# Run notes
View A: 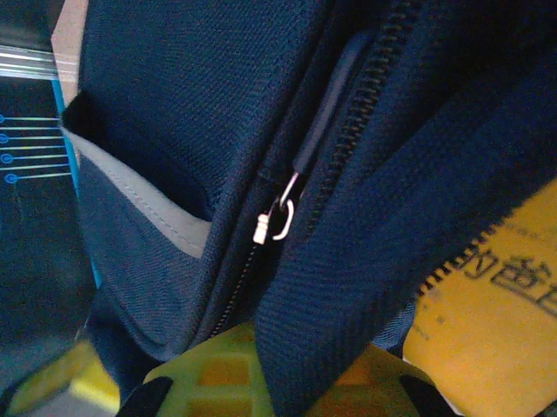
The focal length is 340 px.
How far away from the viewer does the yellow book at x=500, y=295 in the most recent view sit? About 137mm.
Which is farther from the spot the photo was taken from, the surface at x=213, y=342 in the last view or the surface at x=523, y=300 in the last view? The surface at x=523, y=300 in the last view.
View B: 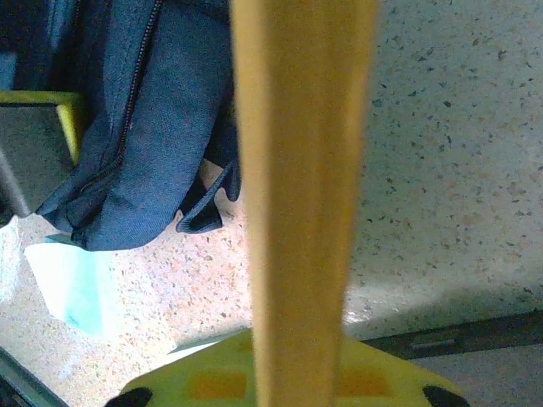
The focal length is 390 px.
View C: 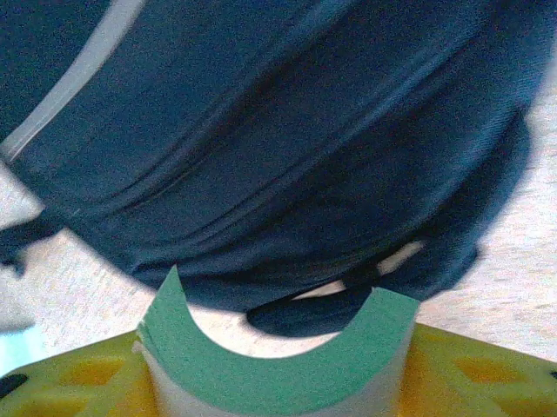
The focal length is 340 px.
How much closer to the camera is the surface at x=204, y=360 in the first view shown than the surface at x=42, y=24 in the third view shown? 72mm.
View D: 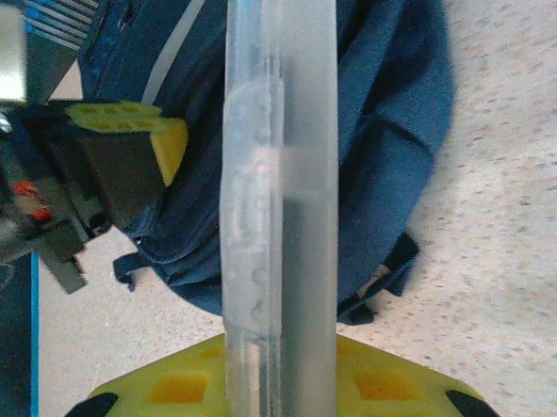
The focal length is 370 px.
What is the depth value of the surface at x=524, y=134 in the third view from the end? About 133mm.
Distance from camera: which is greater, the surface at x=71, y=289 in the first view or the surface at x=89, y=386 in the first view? The surface at x=71, y=289 in the first view.
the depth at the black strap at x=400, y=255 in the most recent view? About 214mm.
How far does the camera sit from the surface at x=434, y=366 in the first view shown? About 161mm.
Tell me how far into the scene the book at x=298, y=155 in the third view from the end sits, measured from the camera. About 43mm.
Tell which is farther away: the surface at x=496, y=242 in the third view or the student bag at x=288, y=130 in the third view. The surface at x=496, y=242 in the third view.
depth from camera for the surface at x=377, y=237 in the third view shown About 141mm.
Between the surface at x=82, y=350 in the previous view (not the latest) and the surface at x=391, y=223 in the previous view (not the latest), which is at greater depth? The surface at x=391, y=223 in the previous view (not the latest).
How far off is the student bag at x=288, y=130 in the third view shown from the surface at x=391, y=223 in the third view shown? About 56mm.
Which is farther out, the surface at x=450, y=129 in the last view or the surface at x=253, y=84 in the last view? The surface at x=450, y=129 in the last view.
